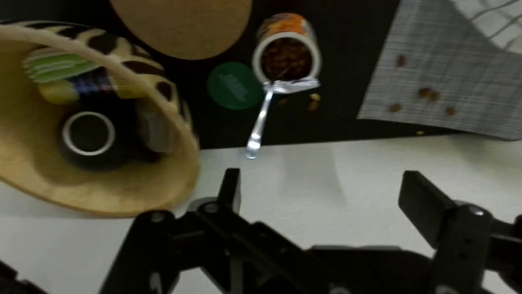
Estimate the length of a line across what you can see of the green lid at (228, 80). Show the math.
Physical size ≈ 8.4 cm
Edge pixels: (218, 65), (247, 108)
Apparent size = √((247 − 218)² + (108 − 65)²) = 52 px
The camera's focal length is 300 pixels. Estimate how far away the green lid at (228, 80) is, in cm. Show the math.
Distance from the camera = focal length × physical size / apparent size = 300 × 8.4 / 52 = 48.5 cm
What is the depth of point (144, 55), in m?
0.361
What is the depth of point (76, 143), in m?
0.395
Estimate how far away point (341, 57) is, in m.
0.440
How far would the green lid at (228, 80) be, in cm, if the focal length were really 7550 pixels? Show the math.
Distance from the camera = focal length × physical size / apparent size = 7550 × 8.4 / 52 = 1219.6 cm
